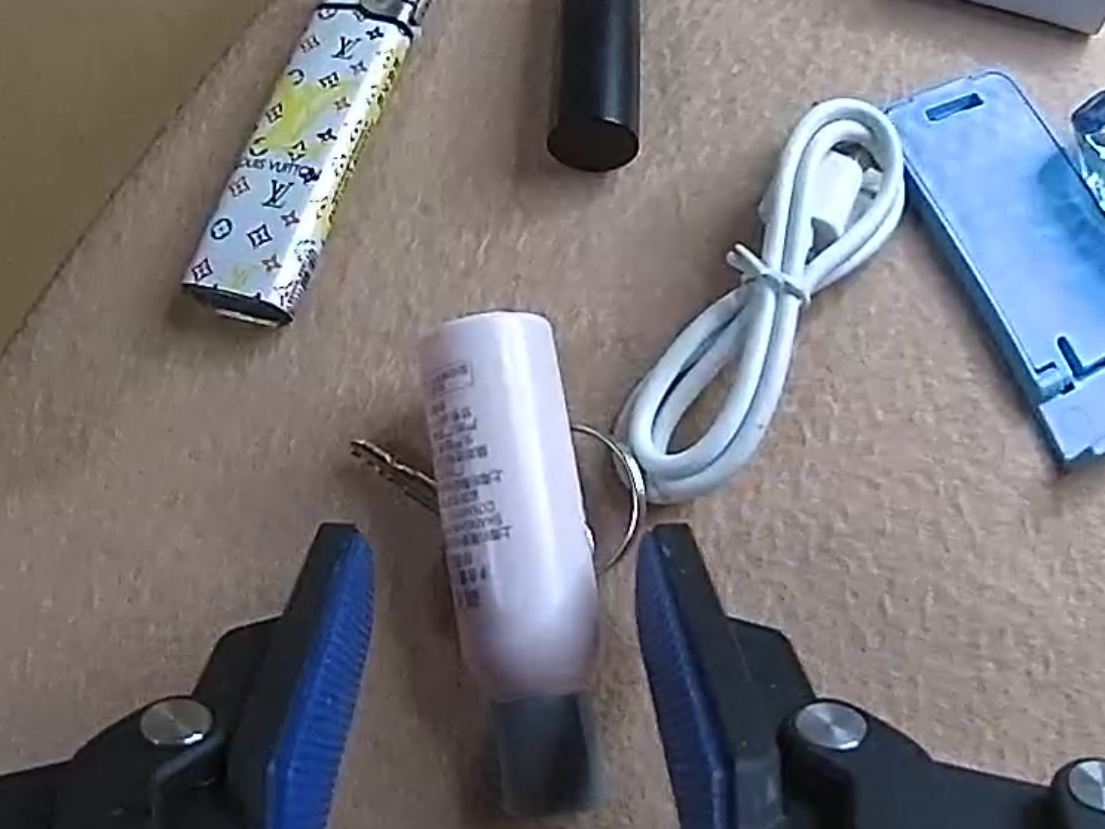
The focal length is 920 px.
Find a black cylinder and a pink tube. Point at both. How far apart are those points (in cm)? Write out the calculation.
Black cylinder: at (597, 48), depth ≈ 16.3 cm
Pink tube: at (505, 516), depth ≈ 12.1 cm
Gap in the image plane ≈ 7.8 cm
Depth gap = 16.3 - 12.1 = 4.2 cm
Distance = √(gap in the image plane² + depth gap²) = √(7.8² + 4.2²) = 8.9 cm
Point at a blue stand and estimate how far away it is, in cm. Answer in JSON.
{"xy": [1018, 293], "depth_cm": 14.3}
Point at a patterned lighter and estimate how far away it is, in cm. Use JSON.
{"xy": [312, 144], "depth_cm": 16.7}
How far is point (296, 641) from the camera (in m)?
0.090
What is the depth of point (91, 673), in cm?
13.9
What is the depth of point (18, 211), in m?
0.153
